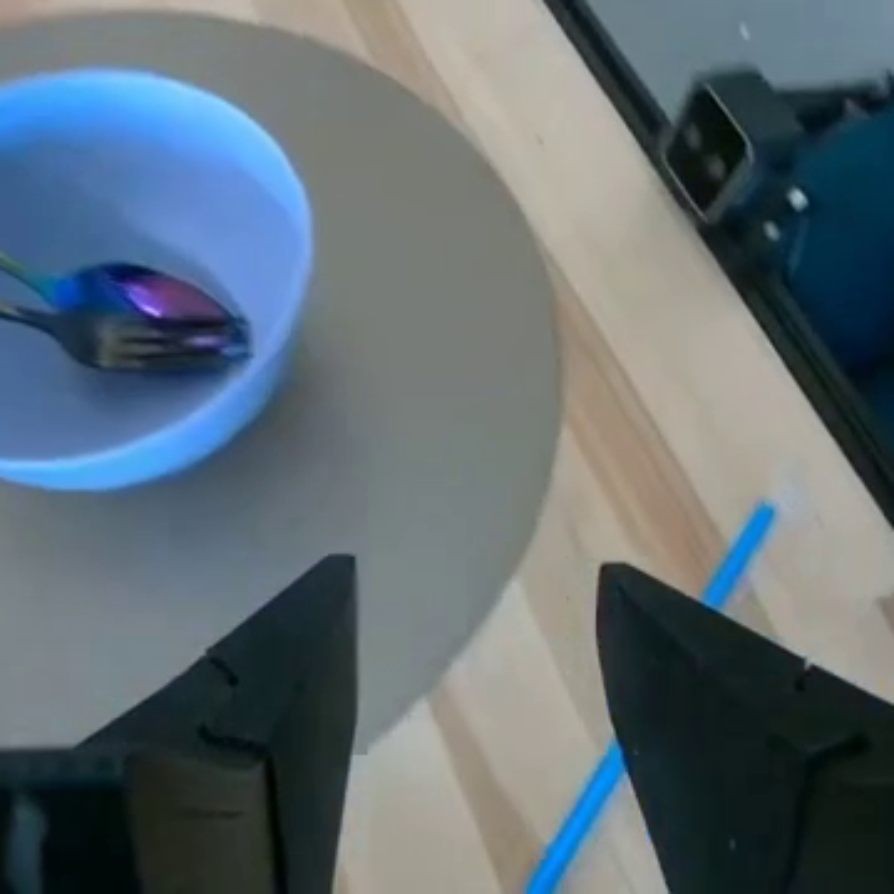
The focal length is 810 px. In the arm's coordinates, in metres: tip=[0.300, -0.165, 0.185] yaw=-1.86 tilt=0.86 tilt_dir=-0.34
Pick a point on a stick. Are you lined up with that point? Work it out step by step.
Stick: at (592, 800)
Going straight down, the gripper lands at: (417, 782)
Gap right in the image ~ 0.061 m
Gap up in the image ~ -0.006 m
Image right, in the arm's axes = (cos(yaw), sin(yaw)) = (cos(-1.86), sin(-1.86)) = (-0.285, -0.958)
Image up, in the arm's axes = (-sin(yaw), cos(yaw)) = (0.958, -0.285)
Move = gap right * image right + gap up * image up = 0.061 * (-0.285, -0.958) + (-0.006) * (0.958, -0.285) = (-0.023, -0.057) m
Target = tip + move = (0.300, -0.165) + (-0.023, -0.057) = (0.277, -0.222) m
Distance to move = sqrt((-0.023)**2 + (-0.057)**2) = 0.061 m
Lined up (within 0.02 m)? 0.061 >= 0.02, so no
